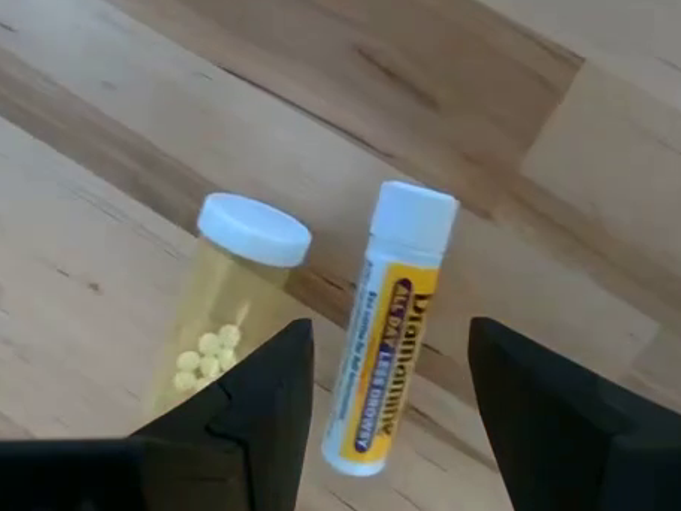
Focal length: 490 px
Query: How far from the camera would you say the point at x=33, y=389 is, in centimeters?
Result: It's 15.5 centimeters away.
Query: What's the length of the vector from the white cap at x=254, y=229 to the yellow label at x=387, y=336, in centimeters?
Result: Best guess: 4.1 centimeters.
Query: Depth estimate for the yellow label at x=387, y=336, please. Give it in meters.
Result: I'd estimate 0.112 meters.
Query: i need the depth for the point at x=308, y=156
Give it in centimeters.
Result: The depth is 12.6 centimeters.
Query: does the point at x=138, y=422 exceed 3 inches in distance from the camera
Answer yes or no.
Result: yes
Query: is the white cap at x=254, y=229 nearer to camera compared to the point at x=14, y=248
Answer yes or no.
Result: yes
